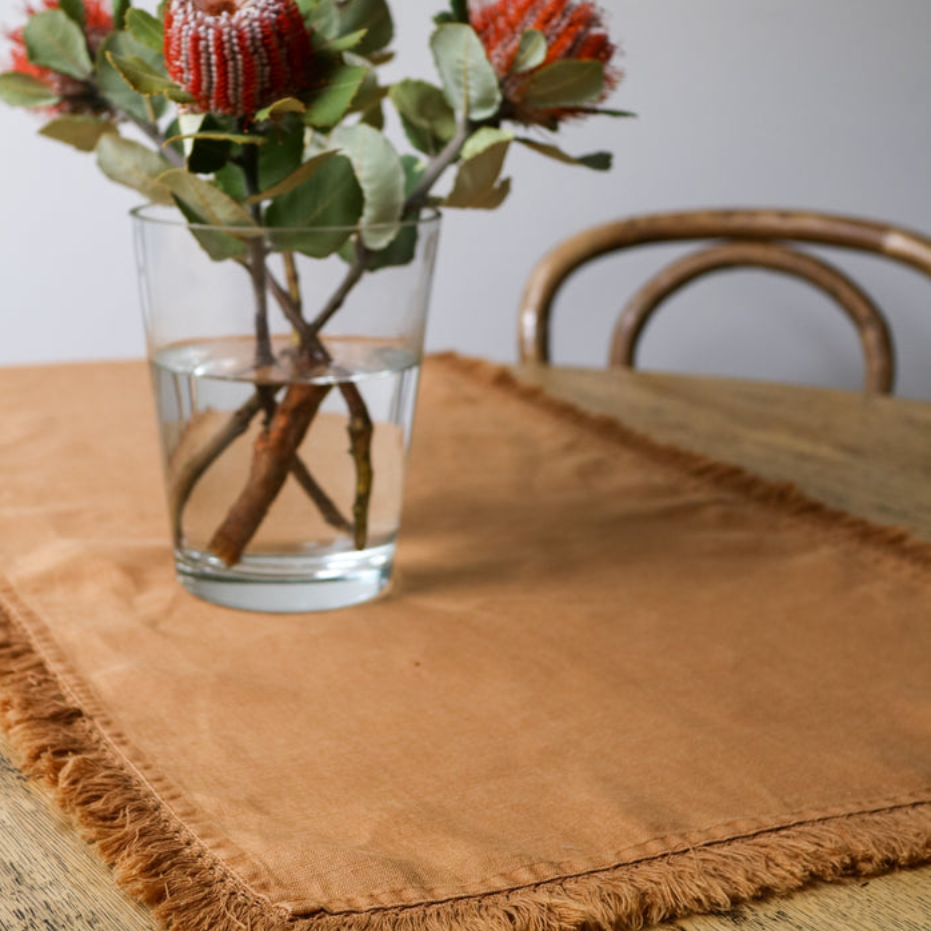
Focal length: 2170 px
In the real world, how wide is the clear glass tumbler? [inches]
In reality, the clear glass tumbler is 4.7 inches wide.

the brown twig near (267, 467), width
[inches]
From the image, the width of the brown twig near (267, 467) is estimated at 0.7 inches.

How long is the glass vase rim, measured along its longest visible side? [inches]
The real-world length of the glass vase rim comes to approximately 5.7 inches.

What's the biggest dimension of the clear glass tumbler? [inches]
Along its longest axis, the clear glass tumbler measures 7.0 inches.

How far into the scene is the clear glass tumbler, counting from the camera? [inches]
Along the camera's viewing axis, the clear glass tumbler is 39.3 inches out.

